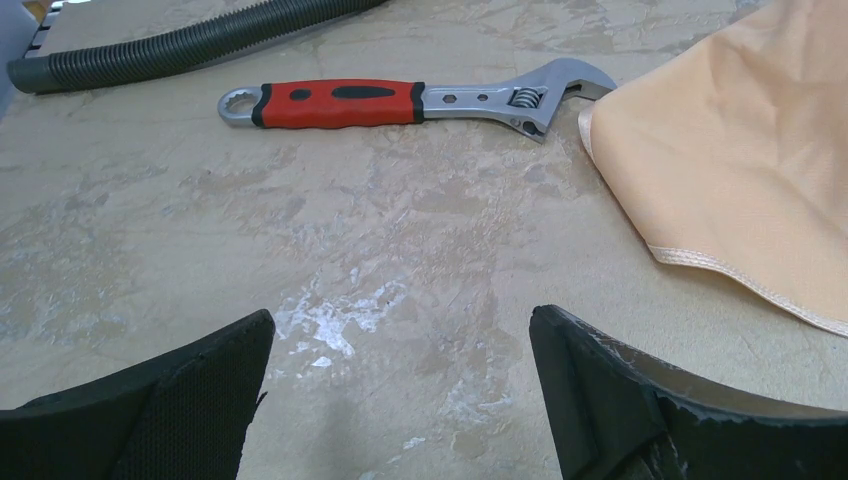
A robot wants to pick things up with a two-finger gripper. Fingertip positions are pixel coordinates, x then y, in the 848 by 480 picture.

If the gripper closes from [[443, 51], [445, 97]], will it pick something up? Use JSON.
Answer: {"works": false, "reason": "finger_hits_object"}

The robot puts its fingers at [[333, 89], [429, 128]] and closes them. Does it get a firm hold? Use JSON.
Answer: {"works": false, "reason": "finger_hits_object"}

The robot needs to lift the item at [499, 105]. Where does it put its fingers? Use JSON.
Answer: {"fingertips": [[411, 71], [411, 148]]}

